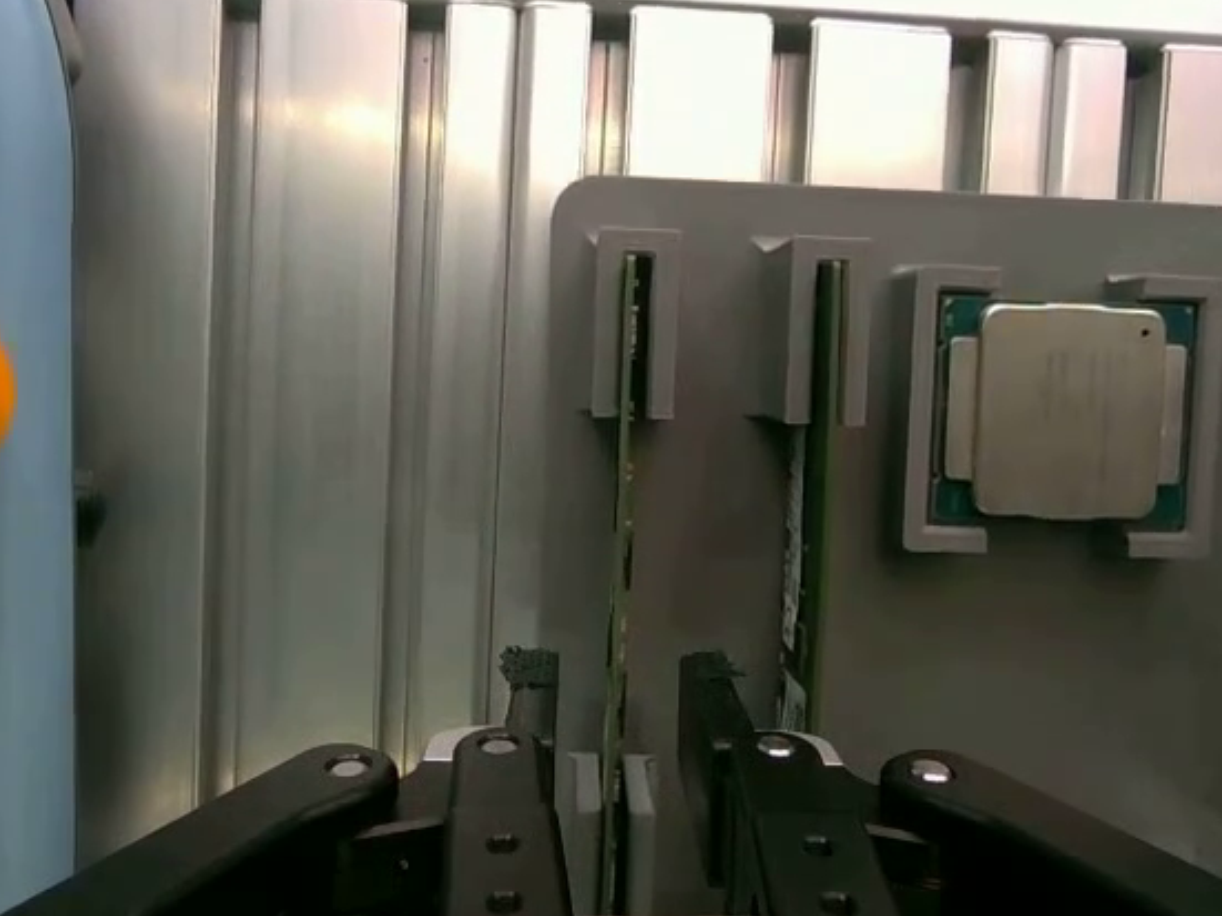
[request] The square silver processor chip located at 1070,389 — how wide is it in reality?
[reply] 38 millimeters.
